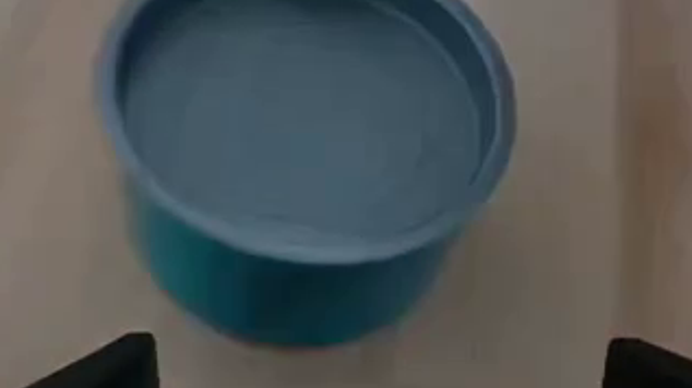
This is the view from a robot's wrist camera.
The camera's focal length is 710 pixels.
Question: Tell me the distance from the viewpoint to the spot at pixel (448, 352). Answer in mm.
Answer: around 127mm

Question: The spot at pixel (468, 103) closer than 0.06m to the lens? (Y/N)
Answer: N

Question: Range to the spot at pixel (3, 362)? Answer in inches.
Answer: around 4.5in

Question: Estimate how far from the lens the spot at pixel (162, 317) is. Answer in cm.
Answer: around 12.2cm

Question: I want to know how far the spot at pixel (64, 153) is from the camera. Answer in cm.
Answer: around 13.7cm

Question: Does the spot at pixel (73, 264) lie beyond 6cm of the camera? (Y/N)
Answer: Y

